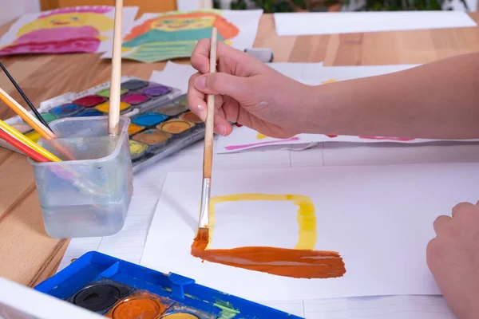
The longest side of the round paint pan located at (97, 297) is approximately 31 millimetres.
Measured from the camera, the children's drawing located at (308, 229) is 628 millimetres away.
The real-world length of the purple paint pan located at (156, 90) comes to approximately 27 millimetres.
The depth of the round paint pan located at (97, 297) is 557 millimetres.
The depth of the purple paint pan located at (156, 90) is 838 millimetres.
